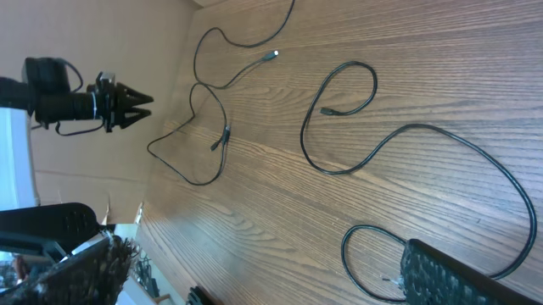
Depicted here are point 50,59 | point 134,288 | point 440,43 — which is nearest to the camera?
point 440,43

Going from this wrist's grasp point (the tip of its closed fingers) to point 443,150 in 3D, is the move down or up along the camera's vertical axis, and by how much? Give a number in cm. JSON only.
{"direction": "up", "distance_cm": 3.6}

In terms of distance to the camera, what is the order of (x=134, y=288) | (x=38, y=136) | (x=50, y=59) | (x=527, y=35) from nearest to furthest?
(x=527, y=35)
(x=134, y=288)
(x=50, y=59)
(x=38, y=136)

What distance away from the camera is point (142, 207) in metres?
0.94

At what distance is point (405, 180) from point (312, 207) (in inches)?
6.16

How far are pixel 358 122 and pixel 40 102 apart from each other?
1.827ft

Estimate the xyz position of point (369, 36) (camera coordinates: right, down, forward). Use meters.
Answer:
(0.165, -0.189, 0.450)

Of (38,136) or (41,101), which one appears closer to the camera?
(41,101)

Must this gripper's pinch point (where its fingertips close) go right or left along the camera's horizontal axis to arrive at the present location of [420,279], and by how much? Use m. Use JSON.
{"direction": "right", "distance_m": 0.047}

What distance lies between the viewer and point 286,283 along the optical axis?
0.48 meters

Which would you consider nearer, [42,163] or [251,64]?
[251,64]

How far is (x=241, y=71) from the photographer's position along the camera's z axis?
680 mm

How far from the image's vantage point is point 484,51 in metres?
0.34

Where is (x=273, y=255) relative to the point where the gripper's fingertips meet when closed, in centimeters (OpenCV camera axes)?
(0.9, 15.8, 41.4)

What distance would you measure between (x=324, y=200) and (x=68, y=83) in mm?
548

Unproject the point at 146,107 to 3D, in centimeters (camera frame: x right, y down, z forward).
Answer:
(-39.6, -14.3, 88.4)

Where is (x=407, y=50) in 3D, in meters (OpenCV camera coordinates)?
(0.204, -0.149, 0.403)

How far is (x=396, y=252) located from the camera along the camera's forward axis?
1.201 ft

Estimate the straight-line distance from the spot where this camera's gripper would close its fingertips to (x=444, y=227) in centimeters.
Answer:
32.7

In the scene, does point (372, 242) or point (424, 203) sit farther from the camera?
point (372, 242)

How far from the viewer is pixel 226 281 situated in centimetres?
58.5

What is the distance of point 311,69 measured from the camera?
1.717 ft

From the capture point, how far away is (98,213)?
2.793ft

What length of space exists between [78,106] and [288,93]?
1.345ft

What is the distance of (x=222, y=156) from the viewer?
671mm

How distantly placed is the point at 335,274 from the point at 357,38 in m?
0.39

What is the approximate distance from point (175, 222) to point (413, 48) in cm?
69.8
